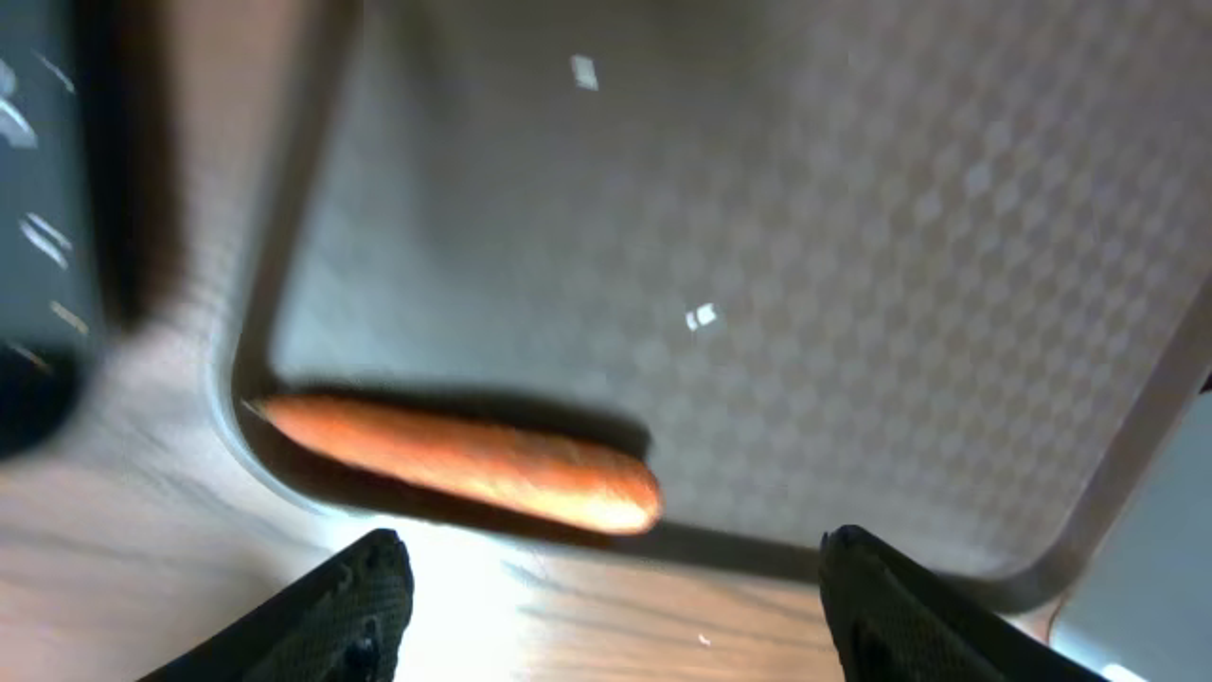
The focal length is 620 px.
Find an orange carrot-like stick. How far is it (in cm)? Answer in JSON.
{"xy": [561, 480], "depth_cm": 20.5}
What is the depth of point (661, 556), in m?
0.24
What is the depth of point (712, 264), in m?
0.22
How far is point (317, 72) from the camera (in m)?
0.17
